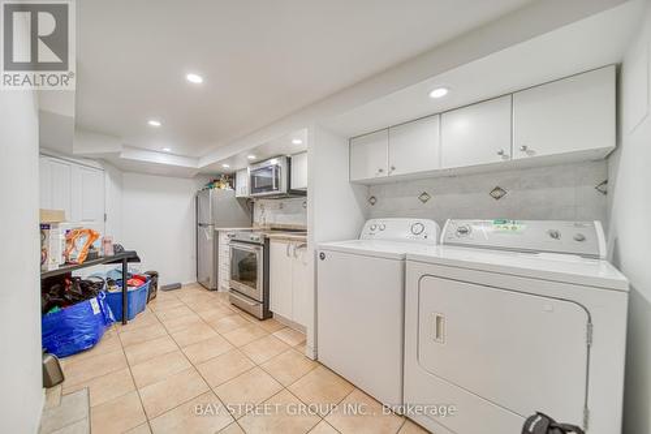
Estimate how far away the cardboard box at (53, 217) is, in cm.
168.4
